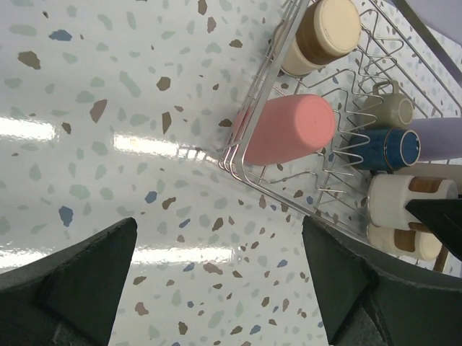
**Question:** Looking from the camera, should the label 'the pink tumbler located at (296, 126) is on the right of the dark blue cup located at (392, 149)' be rejected?
**Answer:** Yes

**Question:** Wiping the photo from its left edge toward its right edge, which gets reached sooner, the dark blue cup located at (392, 149) or the pink tumbler located at (296, 126)?
**Answer:** The pink tumbler

**Question:** Is it correct to say that the pink tumbler located at (296, 126) sits nearer to the camera than the dark blue cup located at (392, 149)?
**Answer:** Yes

**Question:** Would the dark blue cup located at (392, 149) need a longer hook than the pink tumbler located at (296, 126) to pull it in to the camera?
**Answer:** Yes

